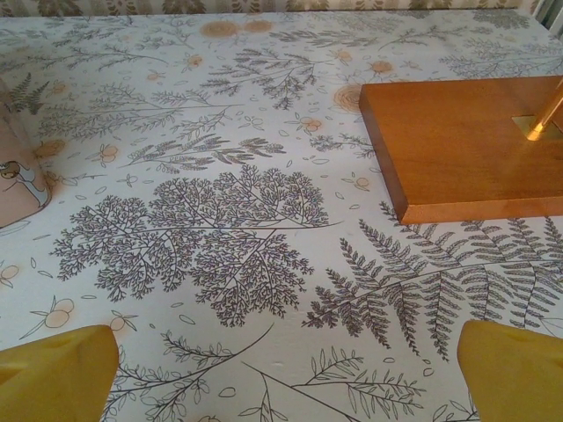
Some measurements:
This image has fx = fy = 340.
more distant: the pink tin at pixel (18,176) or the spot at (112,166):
spot at (112,166)
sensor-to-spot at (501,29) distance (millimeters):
354
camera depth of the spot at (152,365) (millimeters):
152
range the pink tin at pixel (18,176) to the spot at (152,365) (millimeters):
130
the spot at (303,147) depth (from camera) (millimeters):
241
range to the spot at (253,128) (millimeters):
255
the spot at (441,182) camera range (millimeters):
197
